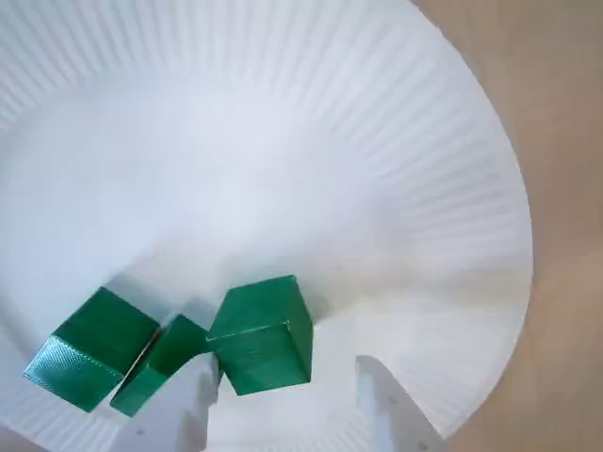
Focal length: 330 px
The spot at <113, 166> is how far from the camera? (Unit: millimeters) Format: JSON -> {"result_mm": 91}
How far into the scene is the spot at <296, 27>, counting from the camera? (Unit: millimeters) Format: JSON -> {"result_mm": 76}
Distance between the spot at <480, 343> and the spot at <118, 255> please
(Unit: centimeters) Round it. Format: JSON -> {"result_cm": 12}
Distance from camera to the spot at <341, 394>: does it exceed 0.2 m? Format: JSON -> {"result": false}
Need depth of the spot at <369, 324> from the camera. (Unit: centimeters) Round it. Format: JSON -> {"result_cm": 11}
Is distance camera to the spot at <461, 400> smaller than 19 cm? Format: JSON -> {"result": true}
